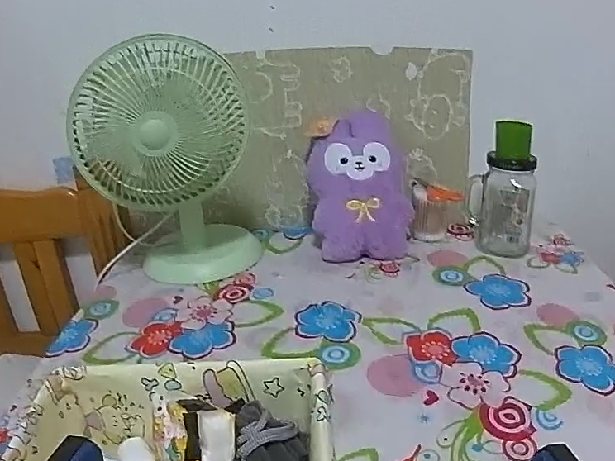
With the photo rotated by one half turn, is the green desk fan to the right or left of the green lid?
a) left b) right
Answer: b
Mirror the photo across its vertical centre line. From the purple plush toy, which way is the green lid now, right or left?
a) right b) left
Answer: b
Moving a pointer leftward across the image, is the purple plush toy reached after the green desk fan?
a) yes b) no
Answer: b
